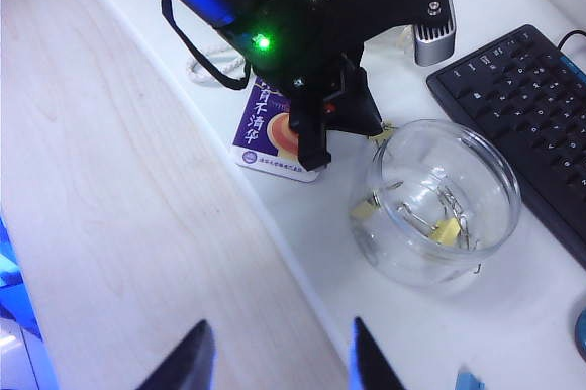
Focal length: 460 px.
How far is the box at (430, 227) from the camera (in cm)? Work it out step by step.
Physical span ≈ 12.3 cm
Edges: (408, 283), (469, 129)
Span in the image = √((469 − 408)² + (283 − 129)²) = 166 px
Depth = focal length × physical span ÷ span in the image = 460 × 12.3 ÷ 166 = 34.1 cm
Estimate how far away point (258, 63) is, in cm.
27.5
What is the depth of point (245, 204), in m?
0.39
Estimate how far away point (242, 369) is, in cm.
32.0
